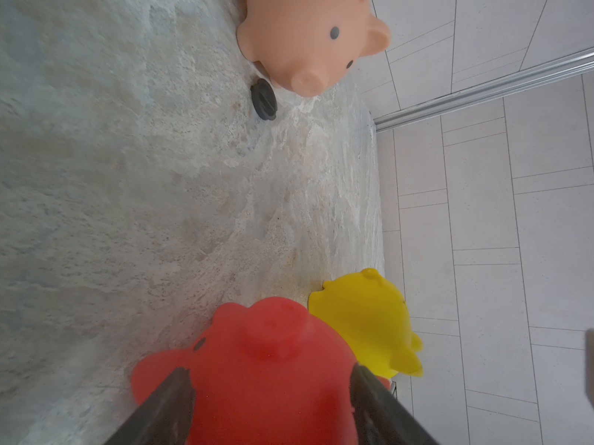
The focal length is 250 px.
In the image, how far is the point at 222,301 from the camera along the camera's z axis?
16.8 centimetres

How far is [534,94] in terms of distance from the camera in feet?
2.21

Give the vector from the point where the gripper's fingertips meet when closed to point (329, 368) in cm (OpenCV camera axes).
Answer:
(2.3, 0.4, 1.3)

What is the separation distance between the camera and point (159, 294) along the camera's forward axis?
0.13m

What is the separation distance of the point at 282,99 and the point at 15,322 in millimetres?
266

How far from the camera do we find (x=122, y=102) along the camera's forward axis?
0.12 metres

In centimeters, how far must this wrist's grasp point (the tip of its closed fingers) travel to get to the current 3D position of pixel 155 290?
7.8

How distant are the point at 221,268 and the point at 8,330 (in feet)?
0.35

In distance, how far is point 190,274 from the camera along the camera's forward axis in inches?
5.80

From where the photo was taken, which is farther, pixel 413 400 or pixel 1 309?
pixel 413 400

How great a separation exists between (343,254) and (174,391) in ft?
1.17

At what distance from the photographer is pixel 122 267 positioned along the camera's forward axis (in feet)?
0.37

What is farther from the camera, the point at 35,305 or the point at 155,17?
the point at 155,17

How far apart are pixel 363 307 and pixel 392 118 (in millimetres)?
684

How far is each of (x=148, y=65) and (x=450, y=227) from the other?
30.30 inches

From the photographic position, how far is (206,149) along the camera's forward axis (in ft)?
0.56

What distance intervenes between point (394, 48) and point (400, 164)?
31.1cm

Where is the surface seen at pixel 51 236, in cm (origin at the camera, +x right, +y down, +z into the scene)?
(-9.9, 0.5, 9.0)

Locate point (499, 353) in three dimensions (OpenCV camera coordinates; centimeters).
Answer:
(48.4, 29.7, 63.8)

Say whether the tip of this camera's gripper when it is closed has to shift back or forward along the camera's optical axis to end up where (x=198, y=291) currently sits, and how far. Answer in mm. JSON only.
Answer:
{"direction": "forward", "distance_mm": 59}

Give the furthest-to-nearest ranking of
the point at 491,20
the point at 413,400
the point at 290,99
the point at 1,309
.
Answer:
the point at 413,400 → the point at 491,20 → the point at 290,99 → the point at 1,309

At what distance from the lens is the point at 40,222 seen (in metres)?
0.09

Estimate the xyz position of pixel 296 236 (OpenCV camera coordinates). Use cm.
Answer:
(-0.2, 1.5, 27.4)

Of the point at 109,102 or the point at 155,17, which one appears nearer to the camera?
the point at 109,102

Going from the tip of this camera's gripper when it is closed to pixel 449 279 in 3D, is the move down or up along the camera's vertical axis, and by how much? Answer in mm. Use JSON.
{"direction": "down", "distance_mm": 92}

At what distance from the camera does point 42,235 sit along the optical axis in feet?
0.29

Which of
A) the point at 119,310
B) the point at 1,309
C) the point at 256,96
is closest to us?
the point at 1,309
